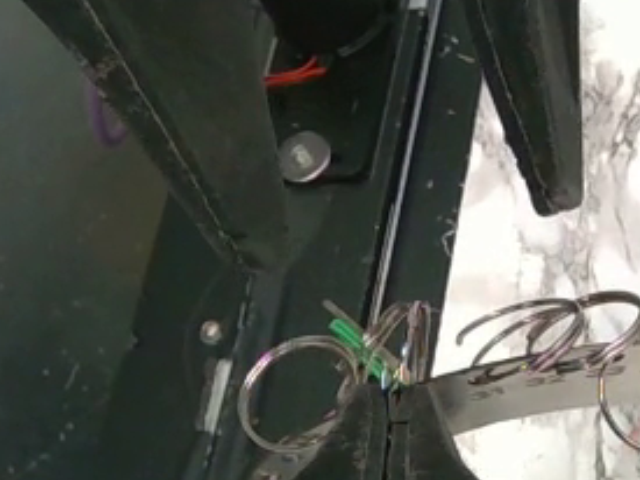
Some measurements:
| farther one between the surface at (489,264) and the surface at (66,292) | The surface at (66,292) |
| the surface at (164,136) depth (from camera) | 11.9 centimetres |
| range to the surface at (252,322) | 45.1 centimetres |
